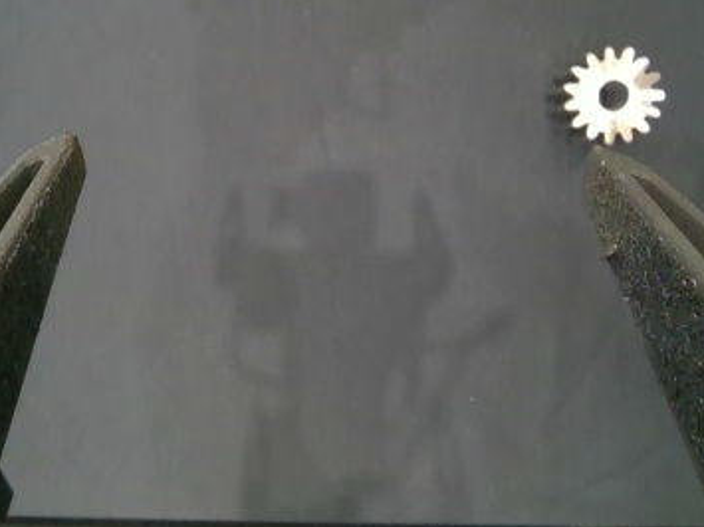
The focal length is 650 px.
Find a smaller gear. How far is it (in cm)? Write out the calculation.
Position in the image: (611, 94)
Edges: (566, 96), (665, 96)
Size in the image = 665 − 566 = 99 px
Real size ≈ 4.9 cm
Distance = focal length × real size ÷ size in the image = 650 × 4.9 ÷ 99 = 32.2 cm
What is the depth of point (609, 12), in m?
0.361
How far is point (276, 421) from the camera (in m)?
0.389
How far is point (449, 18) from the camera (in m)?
0.368
